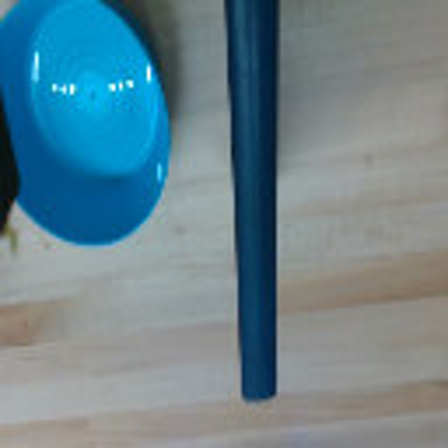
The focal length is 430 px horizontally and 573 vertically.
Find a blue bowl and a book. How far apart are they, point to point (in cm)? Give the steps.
Blue bowl: pixel (85, 120), depth ≈ 31.4 cm
Book: pixel (253, 194), depth ≈ 17.5 cm
Difference across the image ≈ 12.2 cm
Depth difference = 31.4 - 17.5 = 13.9 cm
Total distance = √(difference across the image² + depth difference²) = √(12.2² + 13.9²) = 18.5 cm
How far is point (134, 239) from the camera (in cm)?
35.3
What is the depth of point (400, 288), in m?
0.362
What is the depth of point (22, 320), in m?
0.391
